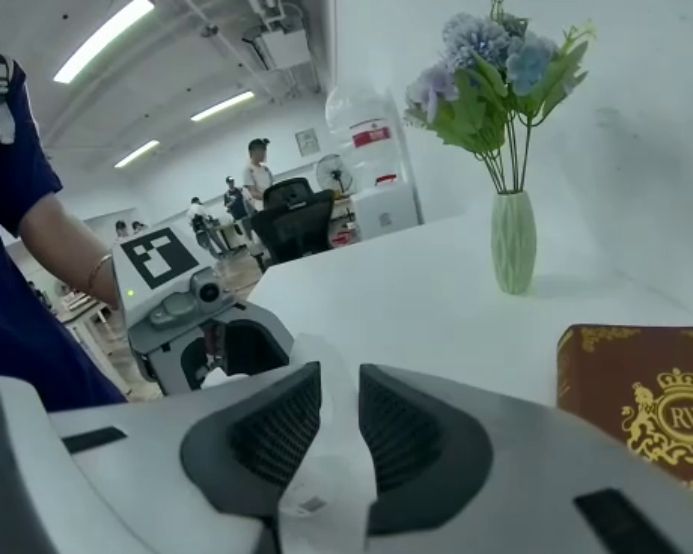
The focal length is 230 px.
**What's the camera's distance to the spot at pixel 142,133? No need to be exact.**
I'd estimate 307 cm.

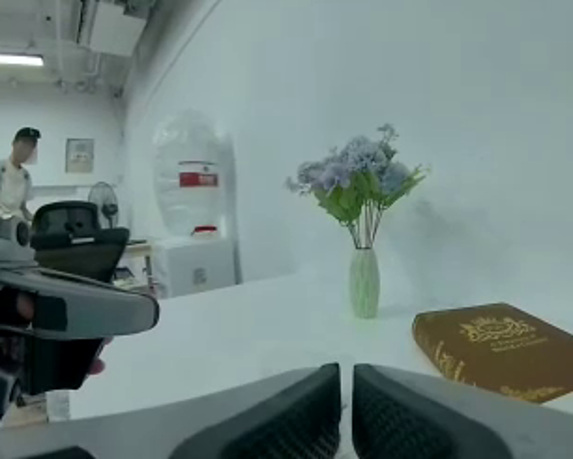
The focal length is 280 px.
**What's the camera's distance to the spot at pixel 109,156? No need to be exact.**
I'd estimate 491 cm.

